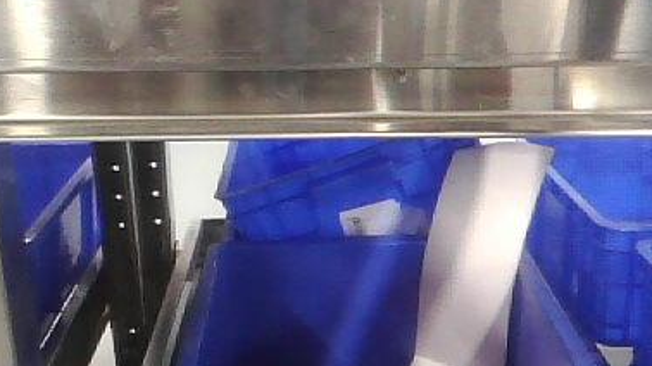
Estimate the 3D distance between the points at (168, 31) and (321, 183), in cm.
64.5
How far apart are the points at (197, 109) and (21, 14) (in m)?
0.09
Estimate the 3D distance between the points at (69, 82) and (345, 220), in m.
0.65
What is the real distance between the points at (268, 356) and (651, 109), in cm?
68.8
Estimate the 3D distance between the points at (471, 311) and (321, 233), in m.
0.19
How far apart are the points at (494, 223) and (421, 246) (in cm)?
8.8
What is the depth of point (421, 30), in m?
0.35
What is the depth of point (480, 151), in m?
0.96
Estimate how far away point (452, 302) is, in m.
0.94
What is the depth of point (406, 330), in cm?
97.8
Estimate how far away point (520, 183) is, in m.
0.92
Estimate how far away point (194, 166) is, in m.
2.16
